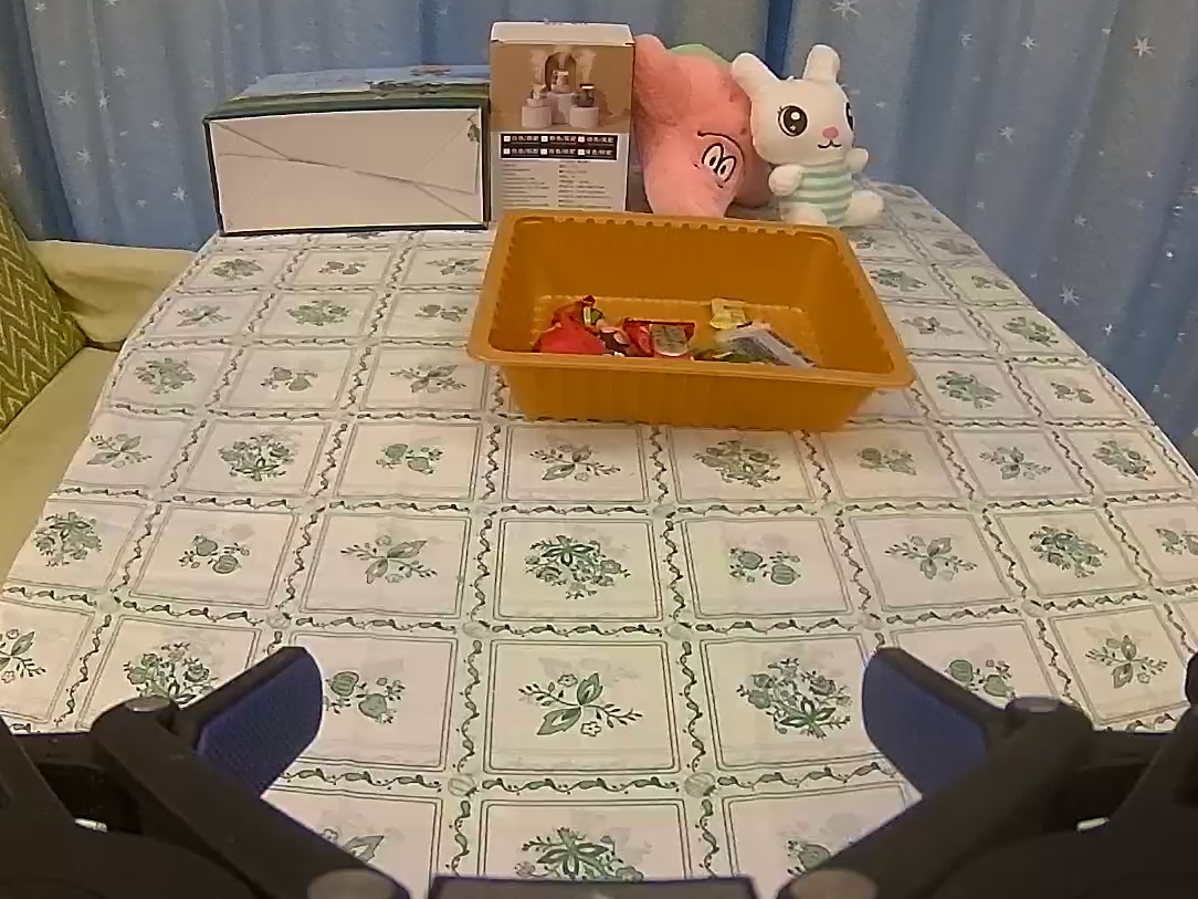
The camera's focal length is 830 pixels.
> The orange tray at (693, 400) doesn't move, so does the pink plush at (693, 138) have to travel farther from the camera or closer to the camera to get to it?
Closer.
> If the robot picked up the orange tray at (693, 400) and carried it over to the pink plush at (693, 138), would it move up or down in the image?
Up.
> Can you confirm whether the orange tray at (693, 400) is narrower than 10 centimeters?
No.
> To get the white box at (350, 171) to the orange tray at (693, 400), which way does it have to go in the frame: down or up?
Down.
